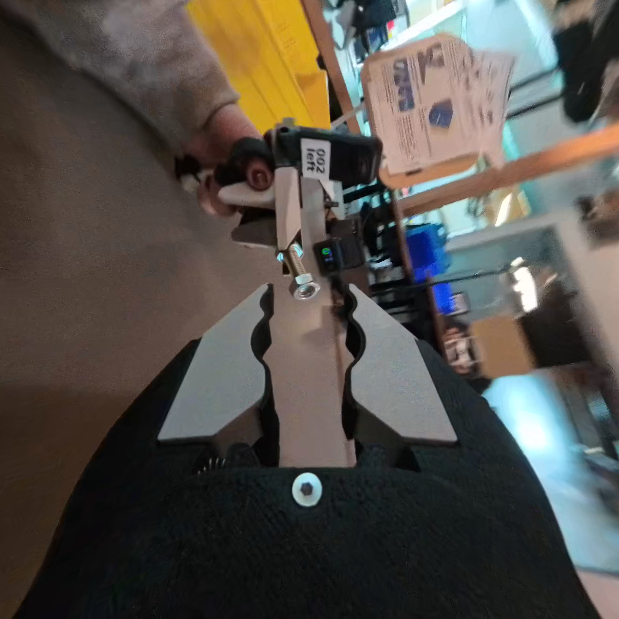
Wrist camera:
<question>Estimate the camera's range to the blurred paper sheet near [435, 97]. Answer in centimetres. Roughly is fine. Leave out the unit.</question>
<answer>62</answer>
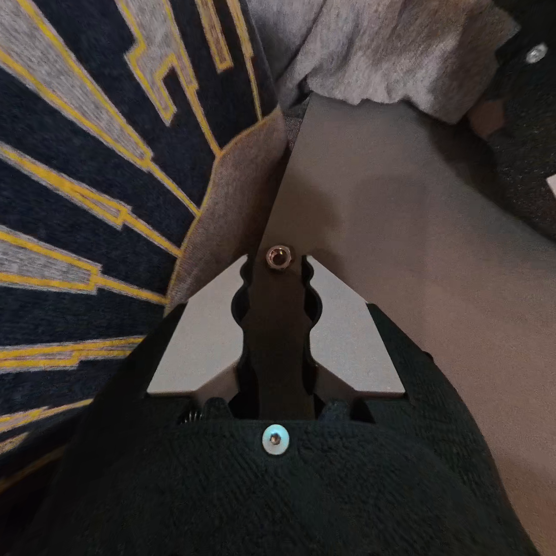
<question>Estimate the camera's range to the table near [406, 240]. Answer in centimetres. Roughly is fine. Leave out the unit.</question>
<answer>15</answer>
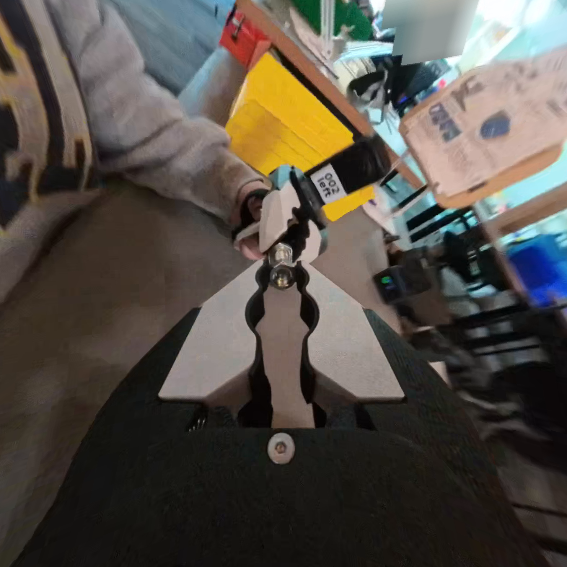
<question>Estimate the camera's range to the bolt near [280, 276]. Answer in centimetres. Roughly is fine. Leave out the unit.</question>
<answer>13</answer>
